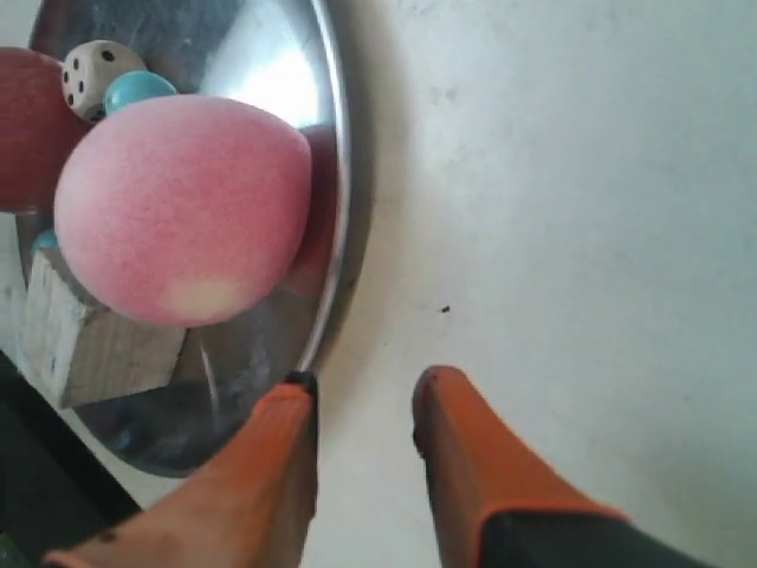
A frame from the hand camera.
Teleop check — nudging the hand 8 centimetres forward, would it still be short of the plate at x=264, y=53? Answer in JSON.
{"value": true}
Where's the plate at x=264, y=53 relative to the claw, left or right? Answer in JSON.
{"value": "left"}
